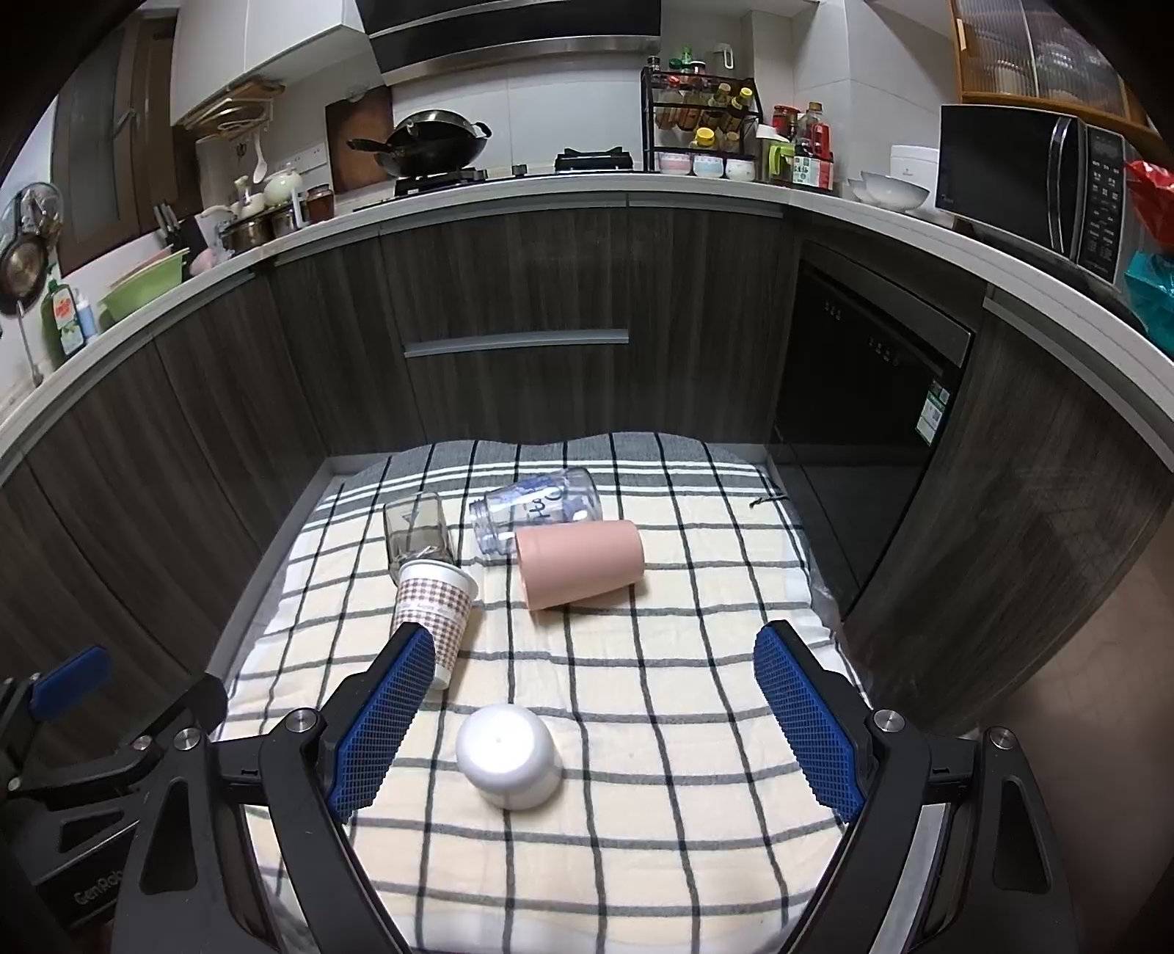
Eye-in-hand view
More than 9 centimetres wide: is that true of the pink cup at [588, 558]?
No

Could you tell me how long the pink cup at [588, 558] is in the real world? Write numbers in words.
Eleven centimetres

Find the depth of the cloth. Write numbers in words.
Twenty-five centimetres

